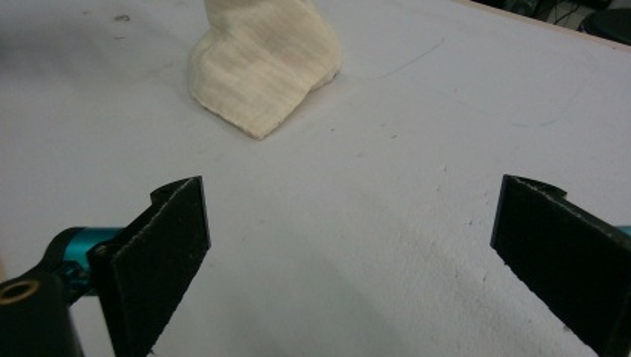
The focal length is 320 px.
Query: How far away does point column 535, row 308 sit from the point where this was shot in cm?
Result: 14.6
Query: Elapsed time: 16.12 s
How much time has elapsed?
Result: The elapsed time is 16.12 s.
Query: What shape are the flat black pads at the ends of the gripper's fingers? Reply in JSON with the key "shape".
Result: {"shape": "rectangular"}
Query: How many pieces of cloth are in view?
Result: There is one piece of cloth in view.
Query: Relative to the camera, is point column 122, row 217 nearer than point column 384, row 84? Return a boolean.
Result: True
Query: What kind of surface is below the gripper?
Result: It is a flat, whitish surface with some scuffs and small marks, like a tabletop.
